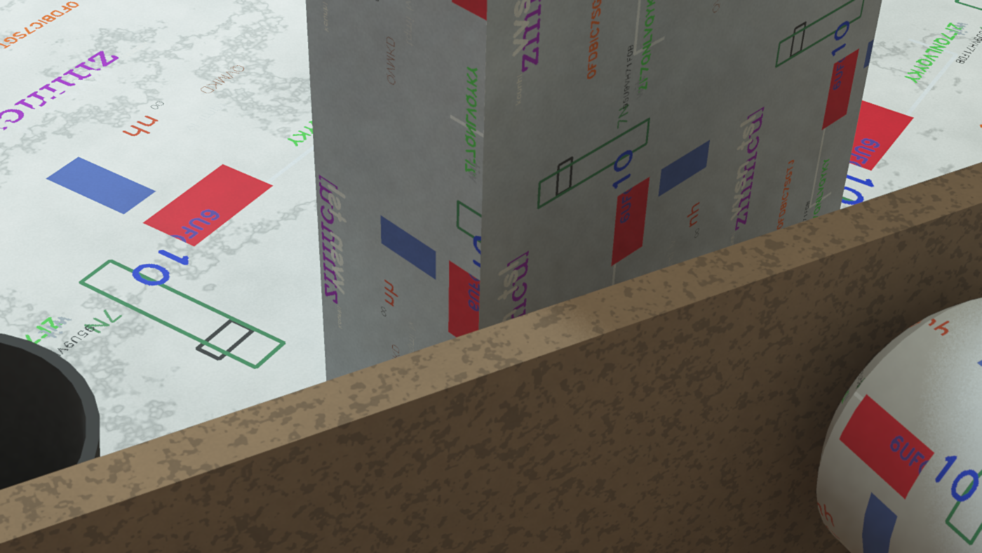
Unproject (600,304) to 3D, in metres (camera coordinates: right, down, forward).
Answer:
(0.024, 0.006, 0.353)

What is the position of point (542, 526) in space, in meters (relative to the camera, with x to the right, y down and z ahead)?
(0.012, 0.058, 0.375)

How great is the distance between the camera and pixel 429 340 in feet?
1.42

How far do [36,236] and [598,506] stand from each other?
0.867 feet

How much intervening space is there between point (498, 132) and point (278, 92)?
0.27m

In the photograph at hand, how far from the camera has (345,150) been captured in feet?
1.38

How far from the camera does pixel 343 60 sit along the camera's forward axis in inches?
15.89

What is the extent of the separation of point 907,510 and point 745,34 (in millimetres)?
147

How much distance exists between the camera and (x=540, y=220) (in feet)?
1.35

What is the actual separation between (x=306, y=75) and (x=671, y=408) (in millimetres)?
315

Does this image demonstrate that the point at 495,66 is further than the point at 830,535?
No

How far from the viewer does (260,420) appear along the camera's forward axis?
322 mm

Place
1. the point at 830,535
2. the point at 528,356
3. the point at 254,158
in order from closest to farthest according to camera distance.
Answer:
the point at 528,356
the point at 830,535
the point at 254,158

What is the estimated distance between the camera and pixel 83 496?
30.5 centimetres

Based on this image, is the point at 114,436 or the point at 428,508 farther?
the point at 114,436

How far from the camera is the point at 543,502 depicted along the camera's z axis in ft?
1.21

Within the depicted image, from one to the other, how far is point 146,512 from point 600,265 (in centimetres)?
17.1

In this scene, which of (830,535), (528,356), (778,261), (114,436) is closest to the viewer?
(528,356)

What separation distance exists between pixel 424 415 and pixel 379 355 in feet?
0.41

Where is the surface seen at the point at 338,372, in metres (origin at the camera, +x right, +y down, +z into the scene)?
(-0.045, 0.028, 0.478)

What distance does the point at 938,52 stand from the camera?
66.9 cm

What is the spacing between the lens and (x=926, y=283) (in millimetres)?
394

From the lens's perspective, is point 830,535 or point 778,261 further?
point 830,535
